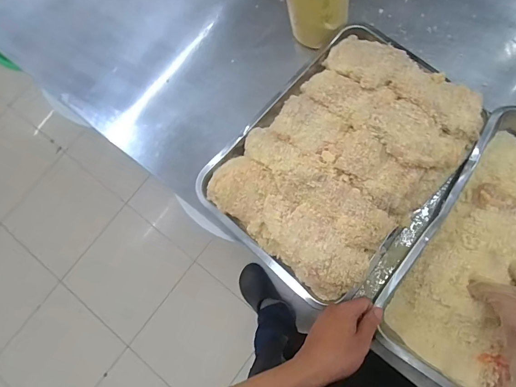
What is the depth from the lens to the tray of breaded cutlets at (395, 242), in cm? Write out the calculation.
Edges: (438, 70), (258, 258)
Real size across the line of sight ≈ 36.5 cm
Size in pixels = √((438 - 258)² + (258 - 70)²) = 260 px
Focal length ≈ 350 px
Depth = focal length × real size / size in pixels = 350 × 36.5 / 260 = 49.1 cm
